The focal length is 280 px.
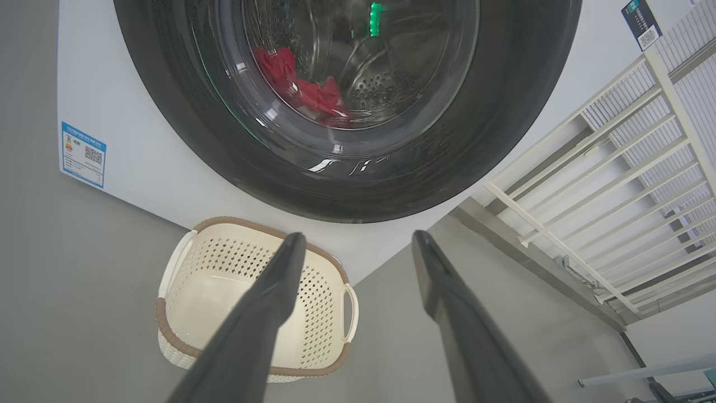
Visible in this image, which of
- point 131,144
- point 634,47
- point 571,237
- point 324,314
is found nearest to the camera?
point 634,47

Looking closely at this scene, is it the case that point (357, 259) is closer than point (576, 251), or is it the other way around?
point (357, 259)

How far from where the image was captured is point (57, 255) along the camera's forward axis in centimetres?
40.1

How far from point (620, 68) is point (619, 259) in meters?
1.929

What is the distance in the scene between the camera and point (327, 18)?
38.7 cm

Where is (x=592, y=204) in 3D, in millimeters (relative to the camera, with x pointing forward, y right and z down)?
(1422, 1260, 39)

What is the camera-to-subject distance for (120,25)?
0.283 metres

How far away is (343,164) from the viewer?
0.405 m

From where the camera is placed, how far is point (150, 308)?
1.418 feet

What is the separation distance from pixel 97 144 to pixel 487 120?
22.85 inches

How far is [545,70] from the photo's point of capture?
29.1 cm

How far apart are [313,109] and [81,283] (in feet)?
1.467

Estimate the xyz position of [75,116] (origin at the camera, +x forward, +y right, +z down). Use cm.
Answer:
(38.8, -42.3, -12.1)

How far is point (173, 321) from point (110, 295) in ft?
0.337

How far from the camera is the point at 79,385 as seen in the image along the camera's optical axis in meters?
0.331

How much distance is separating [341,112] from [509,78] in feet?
0.810

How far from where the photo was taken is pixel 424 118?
383 mm

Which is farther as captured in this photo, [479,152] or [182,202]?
[182,202]

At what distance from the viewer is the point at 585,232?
153.7 cm

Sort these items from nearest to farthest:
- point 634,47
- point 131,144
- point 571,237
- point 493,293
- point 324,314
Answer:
point 634,47, point 131,144, point 324,314, point 493,293, point 571,237

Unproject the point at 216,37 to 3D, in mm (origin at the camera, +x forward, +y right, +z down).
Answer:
(323, -170, -193)

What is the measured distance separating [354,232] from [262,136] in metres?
0.246
